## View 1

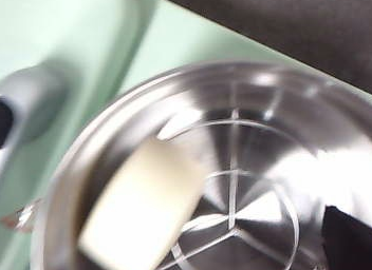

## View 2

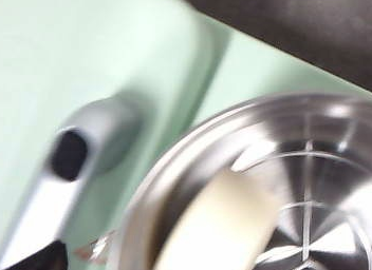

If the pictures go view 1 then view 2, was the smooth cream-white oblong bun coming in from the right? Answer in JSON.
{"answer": "no"}

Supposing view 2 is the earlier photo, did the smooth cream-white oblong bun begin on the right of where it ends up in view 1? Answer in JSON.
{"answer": "yes"}

